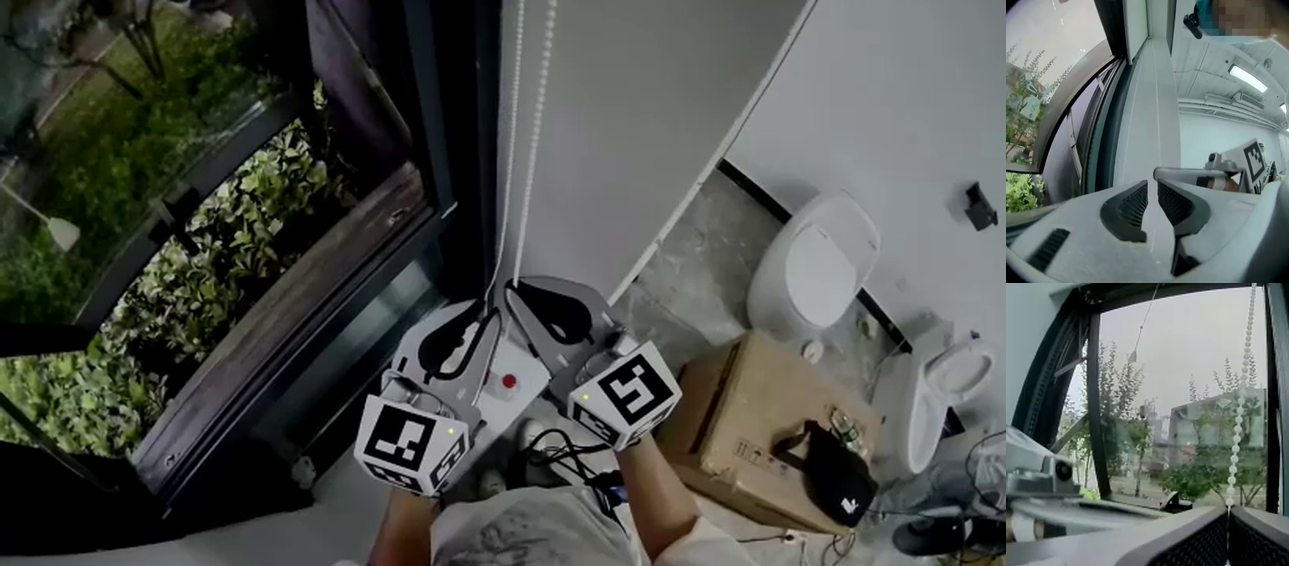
Out of the point at [1180, 548] and the point at [1097, 284], which is closer in?
The point at [1180, 548].
How far back from the lens is the point at [1211, 489]? Roughly is fine.
Roughly 57 centimeters.
Tell me: the point at [1154, 496] or the point at [1262, 360], which is nearer the camera?
The point at [1262, 360].
Is it the point at [1099, 478] or the point at [1150, 437] that's closer to the camera?
The point at [1150, 437].
what is distance between the point at [1211, 489] and the point at [1150, 437]
Roughly is fine.
Roughly 27 centimeters.
